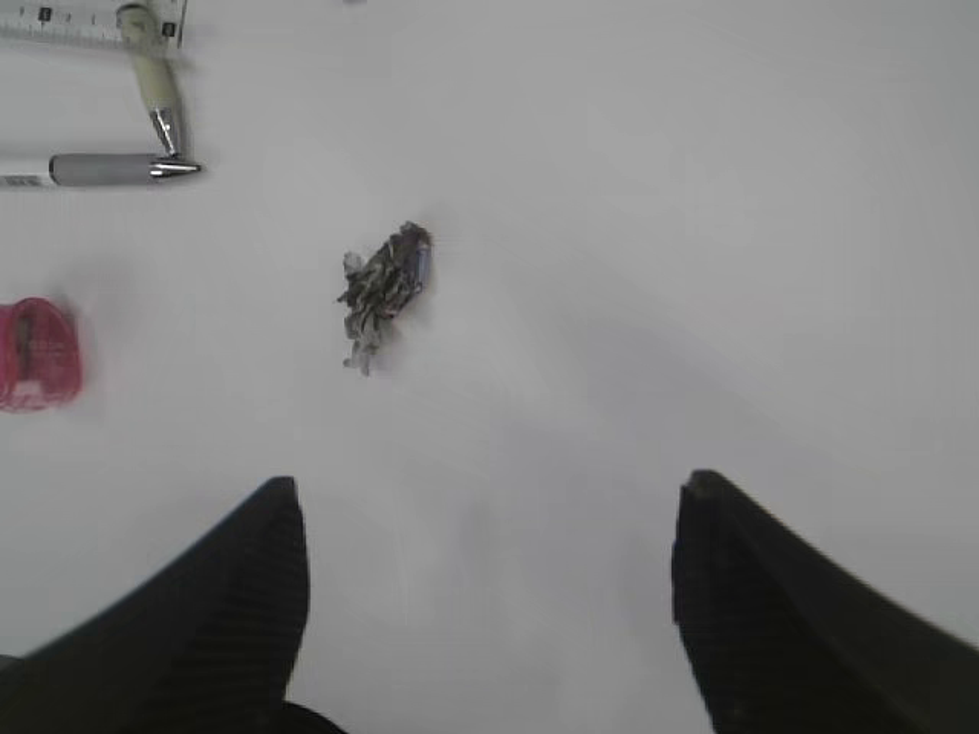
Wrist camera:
**The gripper needs to line up with the grey paper located at x=381, y=292; what side-to-side move does that take? A rough figure will do.**
left 3 cm

**My fingers vs the pink sharpener located at x=39, y=354: how far apart, left to right? A rough figure will do.**
left 16 cm

**How far does the arm still need to advance before the fingertips are even with the pink sharpener located at x=39, y=354? A rough figure will do.**
15 cm

**What is the depth gap between the gripper fingertips and the grey paper located at x=381, y=292, along the approach direction only? A rough figure will do.**
15 cm

